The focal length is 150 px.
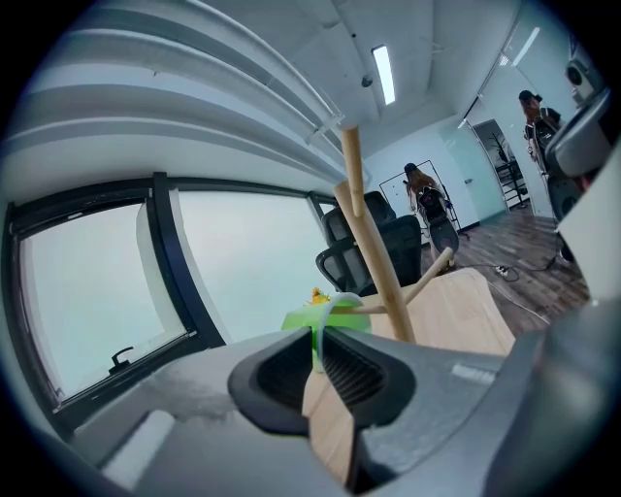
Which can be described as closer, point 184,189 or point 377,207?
point 377,207

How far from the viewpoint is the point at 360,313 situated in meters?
0.128

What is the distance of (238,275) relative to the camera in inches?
33.19

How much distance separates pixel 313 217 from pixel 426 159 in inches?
103.24

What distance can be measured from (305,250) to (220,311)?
3.078 ft

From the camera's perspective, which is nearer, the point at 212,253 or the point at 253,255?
the point at 212,253

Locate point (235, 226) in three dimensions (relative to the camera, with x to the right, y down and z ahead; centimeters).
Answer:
(-54.9, -17.1, 93.9)

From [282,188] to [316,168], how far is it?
1.831 feet

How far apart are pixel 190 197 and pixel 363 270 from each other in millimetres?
1099

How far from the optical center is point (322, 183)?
1.775 m

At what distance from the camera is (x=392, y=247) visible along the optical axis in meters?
0.610

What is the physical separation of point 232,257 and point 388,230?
0.885m

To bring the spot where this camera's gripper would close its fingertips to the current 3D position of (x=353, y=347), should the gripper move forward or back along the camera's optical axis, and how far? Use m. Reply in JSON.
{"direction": "back", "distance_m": 0.037}

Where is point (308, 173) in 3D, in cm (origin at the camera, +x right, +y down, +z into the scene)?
(-6.2, -79.4, 138.2)

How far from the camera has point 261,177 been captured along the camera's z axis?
43.70 inches

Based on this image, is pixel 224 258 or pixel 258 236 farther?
pixel 258 236

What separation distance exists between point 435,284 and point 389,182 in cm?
280.8

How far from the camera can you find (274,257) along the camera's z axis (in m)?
1.121

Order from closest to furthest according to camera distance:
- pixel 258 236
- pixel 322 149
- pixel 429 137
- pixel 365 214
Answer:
pixel 365 214
pixel 258 236
pixel 322 149
pixel 429 137

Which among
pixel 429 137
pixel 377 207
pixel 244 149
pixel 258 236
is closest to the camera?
pixel 377 207

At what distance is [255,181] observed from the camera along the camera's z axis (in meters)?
1.129

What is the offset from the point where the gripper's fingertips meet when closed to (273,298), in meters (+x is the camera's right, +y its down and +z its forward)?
(-0.294, 0.277, 0.863)

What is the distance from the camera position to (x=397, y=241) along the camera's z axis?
599mm

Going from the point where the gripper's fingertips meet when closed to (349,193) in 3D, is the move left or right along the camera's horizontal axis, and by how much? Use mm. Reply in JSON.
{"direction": "right", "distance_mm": 21}

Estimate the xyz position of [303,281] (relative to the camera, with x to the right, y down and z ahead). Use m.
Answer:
(-0.096, 0.273, 1.270)

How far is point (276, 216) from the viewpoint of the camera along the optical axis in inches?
51.17

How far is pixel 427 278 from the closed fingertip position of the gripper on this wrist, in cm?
11.1
